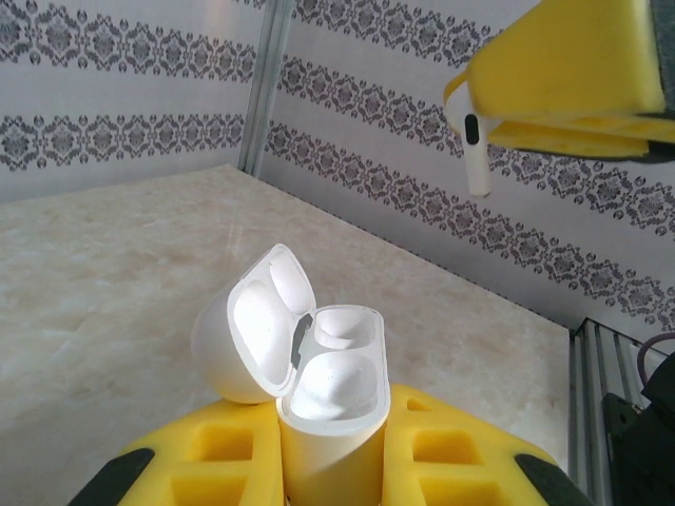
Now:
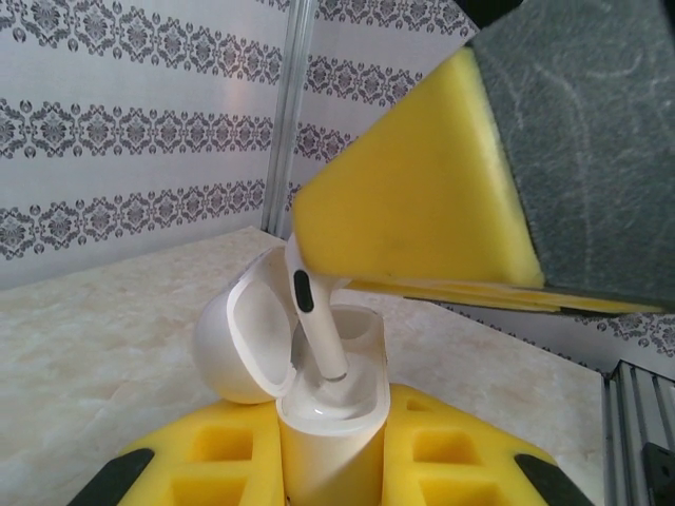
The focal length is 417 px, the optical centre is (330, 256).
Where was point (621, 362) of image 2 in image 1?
[587, 319]
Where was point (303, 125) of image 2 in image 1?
[288, 58]
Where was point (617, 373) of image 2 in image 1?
[582, 330]
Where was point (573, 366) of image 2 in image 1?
[543, 321]
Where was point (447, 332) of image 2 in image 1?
[426, 282]
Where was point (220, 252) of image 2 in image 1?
[195, 188]
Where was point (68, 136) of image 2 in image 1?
[23, 38]
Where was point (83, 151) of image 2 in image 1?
[42, 59]
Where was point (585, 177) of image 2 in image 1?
out of view
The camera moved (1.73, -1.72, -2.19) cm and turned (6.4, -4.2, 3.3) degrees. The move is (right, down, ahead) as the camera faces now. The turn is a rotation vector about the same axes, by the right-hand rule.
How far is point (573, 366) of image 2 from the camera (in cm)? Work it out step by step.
Same point in image 1: (543, 321)
Lens distortion: small
With the camera's turn undone = (543, 321) rotated by (-6.4, 4.2, -3.3) degrees = (594, 359)
Parallax in x = 594 - 573 = 21 px
Pixels from centre = 594 - 330 = 264 px
Depth = (focal length · move right - pixels from centre · move ahead) / parallax = (417 · 1.73 - 264 · (-2.19)) / 21 = (721.41 - (-578.16)) / 21 = 1299.57 / 21 = 61.9 cm
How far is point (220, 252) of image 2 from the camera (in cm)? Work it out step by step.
Same point in image 1: (195, 188)
Lens distortion: small
With the camera's turn undone = (195, 188) rotated by (-6.4, 4.2, -3.3) degrees = (227, 243)
Parallax in y = 243 - 252 = -9 px, too small to triangulate
Depth by eye ≈ 77.5 cm
